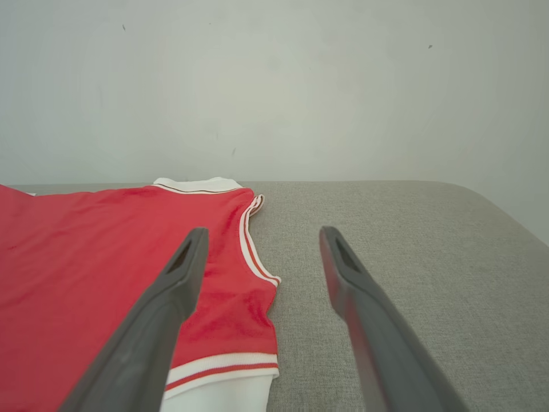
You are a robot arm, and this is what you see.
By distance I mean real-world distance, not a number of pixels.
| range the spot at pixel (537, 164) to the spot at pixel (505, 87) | 20.3 centimetres |
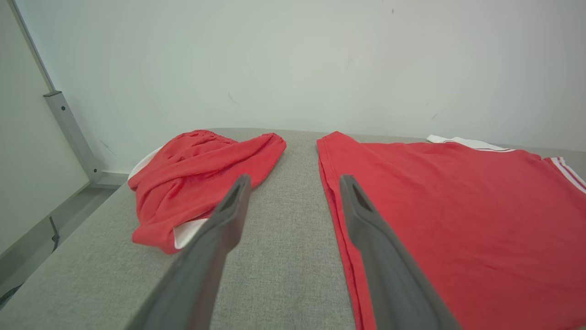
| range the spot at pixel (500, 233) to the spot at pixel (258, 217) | 26.7 centimetres |
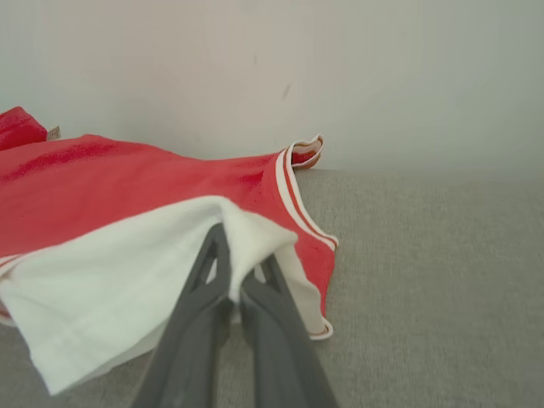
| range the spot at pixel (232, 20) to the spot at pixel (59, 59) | 22.4 centimetres |
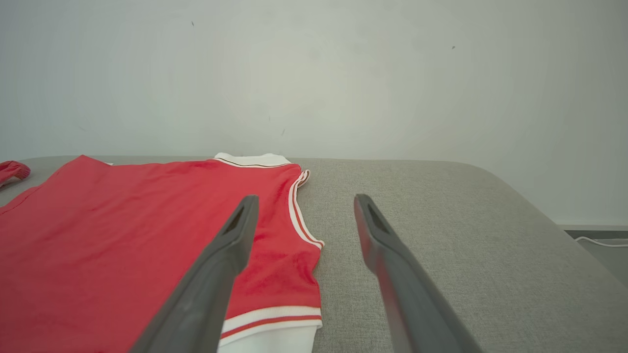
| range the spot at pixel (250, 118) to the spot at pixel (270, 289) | 47.7 centimetres |
